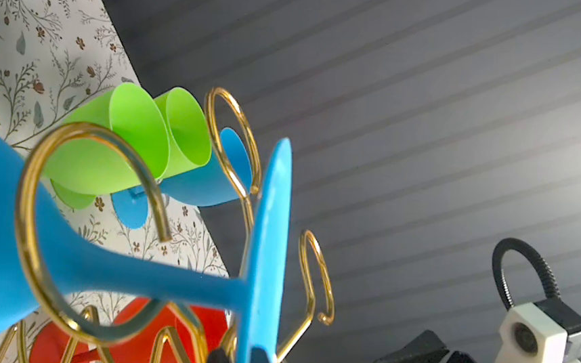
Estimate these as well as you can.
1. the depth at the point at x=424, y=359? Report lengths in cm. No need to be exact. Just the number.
42
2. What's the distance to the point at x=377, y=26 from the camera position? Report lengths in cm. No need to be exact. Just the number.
69
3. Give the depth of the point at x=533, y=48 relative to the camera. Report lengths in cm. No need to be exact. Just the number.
67
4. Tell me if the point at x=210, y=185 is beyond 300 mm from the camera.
Yes.
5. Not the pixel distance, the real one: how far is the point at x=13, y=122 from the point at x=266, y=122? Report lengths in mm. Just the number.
411
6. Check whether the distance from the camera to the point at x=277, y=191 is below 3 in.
No.
